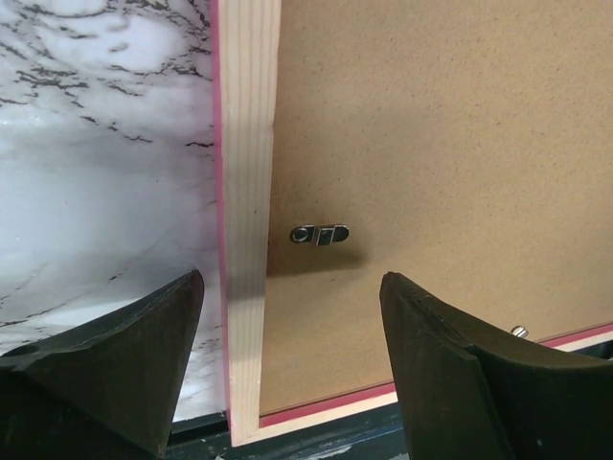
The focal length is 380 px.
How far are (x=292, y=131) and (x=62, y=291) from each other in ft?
0.330

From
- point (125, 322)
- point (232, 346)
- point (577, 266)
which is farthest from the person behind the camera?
point (577, 266)

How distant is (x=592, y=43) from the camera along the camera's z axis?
14.0 cm

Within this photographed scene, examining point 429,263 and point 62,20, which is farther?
point 429,263

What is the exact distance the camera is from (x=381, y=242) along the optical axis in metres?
0.162

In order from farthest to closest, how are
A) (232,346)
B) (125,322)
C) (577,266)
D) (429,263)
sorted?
(577,266) → (429,263) → (232,346) → (125,322)

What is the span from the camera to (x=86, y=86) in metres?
0.100

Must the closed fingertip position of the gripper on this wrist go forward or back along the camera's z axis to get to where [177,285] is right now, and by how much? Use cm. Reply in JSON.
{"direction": "back", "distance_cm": 2.5}

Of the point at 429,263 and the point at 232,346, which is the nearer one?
the point at 232,346

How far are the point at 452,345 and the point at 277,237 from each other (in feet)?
0.262

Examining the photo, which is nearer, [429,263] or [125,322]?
[125,322]

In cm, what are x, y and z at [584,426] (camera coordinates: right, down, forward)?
(3.5, 2.4, 4.7)

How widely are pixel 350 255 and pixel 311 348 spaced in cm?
5.7

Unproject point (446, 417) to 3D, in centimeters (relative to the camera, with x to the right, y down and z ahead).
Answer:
(3.0, 4.0, 8.2)

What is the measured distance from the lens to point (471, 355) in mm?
71

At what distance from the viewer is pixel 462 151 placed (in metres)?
0.148

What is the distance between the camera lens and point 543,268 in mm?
216

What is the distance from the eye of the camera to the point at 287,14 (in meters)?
0.102

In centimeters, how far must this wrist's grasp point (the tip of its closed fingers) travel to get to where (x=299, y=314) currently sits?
2.8

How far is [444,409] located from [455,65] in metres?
0.108

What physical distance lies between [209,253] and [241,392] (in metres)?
0.076

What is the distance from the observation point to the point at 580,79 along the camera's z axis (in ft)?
0.483

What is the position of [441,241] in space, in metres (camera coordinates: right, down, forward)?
(0.061, 0.003, 0.173)

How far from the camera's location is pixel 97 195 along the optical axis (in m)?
0.118

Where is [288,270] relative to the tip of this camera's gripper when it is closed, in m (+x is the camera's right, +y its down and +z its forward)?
(-0.002, -0.004, 0.004)

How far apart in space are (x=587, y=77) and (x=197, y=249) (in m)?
0.168

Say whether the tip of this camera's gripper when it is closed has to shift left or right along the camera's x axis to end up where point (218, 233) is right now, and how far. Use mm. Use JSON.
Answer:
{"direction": "left", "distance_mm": 27}
